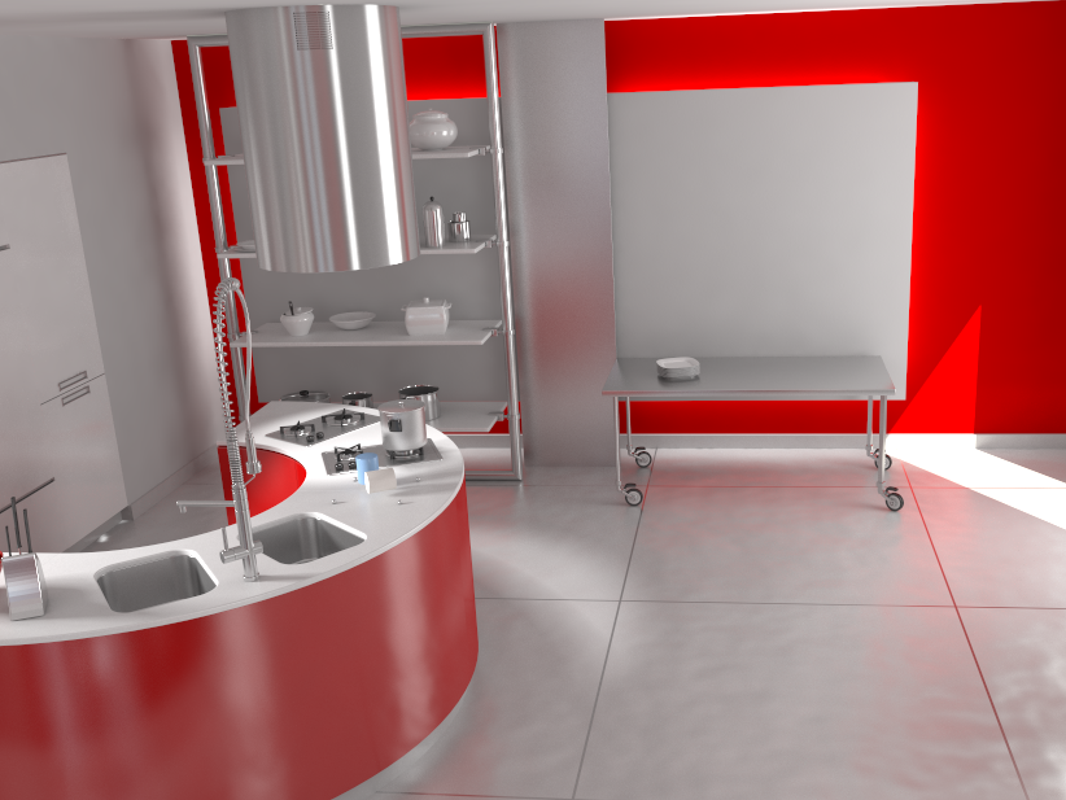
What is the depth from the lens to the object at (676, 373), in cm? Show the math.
Opposite edges: (659, 375), (699, 374)
True span parallel to the image plane ≈ 22.4 cm
Span in the image = √((699 − 659)² + (375 − 374)²) = 40 px
Focal length ≈ 1150 px
Depth = focal length × true span ÷ span in the image = 1150 × 22.4 ÷ 40 = 644.0 cm
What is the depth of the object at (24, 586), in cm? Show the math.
Opposite edges: (20, 554), (29, 618)
True span parallel to the image plane ≈ 19.1 cm
Span in the image = √((29 − 20)² + (618 − 554)²) = 65 px
Depth = focal length × true span ÷ span in the image = 1150 × 19.1 ÷ 65 = 337.9 cm
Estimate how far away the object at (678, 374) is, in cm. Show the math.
Opposite edges: (659, 375), (699, 375)
True span parallel to the image plane ≈ 22.4 cm
Span in the image = 699 − 659 = 40 px
Depth = focal length × true span ÷ span in the image = 1150 × 22.4 ÷ 40 = 644.0 cm
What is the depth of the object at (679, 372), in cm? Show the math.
Opposite edges: (659, 374), (699, 372)
True span parallel to the image plane ≈ 22.7 cm
Span in the image = √((699 − 659)² + (374 − 372)²) = 40 px
Depth = focal length × true span ÷ span in the image = 1150 × 22.7 ÷ 40 = 652.6 cm
